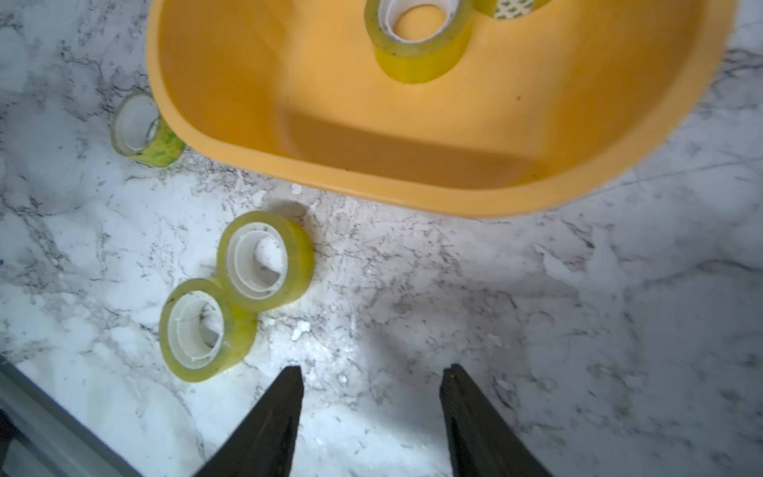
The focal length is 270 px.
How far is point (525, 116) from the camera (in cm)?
12.2
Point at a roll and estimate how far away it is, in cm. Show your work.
Location: (414, 62)
Edges: (371, 41), (468, 41)
Size in the image = 468 - 371 = 97 px
True size: about 4.5 cm
Depth = focal length * true size / size in the image = 270 * 4.5 / 97 = 12.5 cm
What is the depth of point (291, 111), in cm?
15.1
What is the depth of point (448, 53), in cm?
12.3
